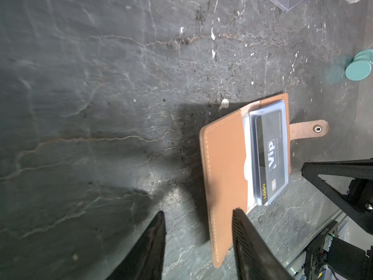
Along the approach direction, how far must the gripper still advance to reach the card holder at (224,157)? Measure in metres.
0.031 m.
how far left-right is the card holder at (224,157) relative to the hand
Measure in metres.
Right by 0.018 m.
